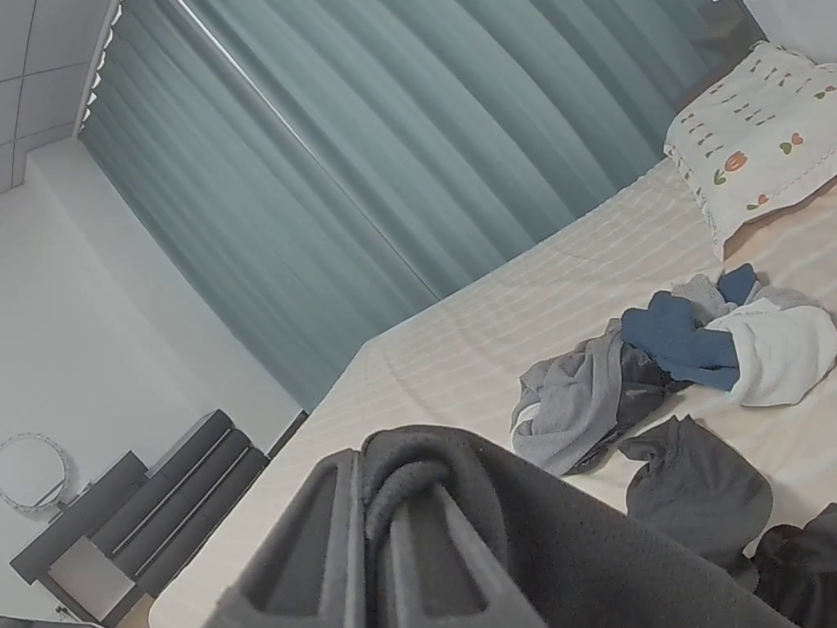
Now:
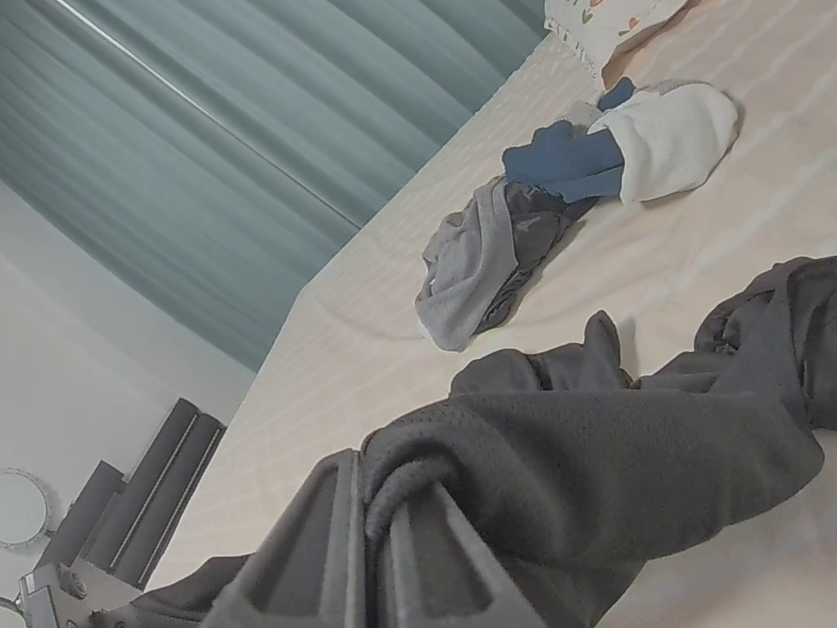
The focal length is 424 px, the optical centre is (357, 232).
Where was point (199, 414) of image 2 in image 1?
[232, 428]
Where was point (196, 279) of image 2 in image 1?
[261, 300]
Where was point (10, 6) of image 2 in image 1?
[139, 4]
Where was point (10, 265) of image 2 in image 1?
[86, 244]
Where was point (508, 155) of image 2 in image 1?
[627, 314]
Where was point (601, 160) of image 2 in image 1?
[717, 357]
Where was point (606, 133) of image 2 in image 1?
[727, 335]
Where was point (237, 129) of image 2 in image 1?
[338, 173]
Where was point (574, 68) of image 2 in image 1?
[692, 216]
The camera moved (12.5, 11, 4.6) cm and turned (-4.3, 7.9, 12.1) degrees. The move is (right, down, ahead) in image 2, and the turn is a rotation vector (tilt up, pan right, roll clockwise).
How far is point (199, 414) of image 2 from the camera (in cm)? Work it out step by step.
In image 1: (232, 428)
Lens distortion: too large to triangulate
Depth ~ 267.4 cm
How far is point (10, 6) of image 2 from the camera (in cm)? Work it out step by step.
In image 1: (139, 4)
Lens distortion: too large to triangulate
Depth ~ 183.7 cm
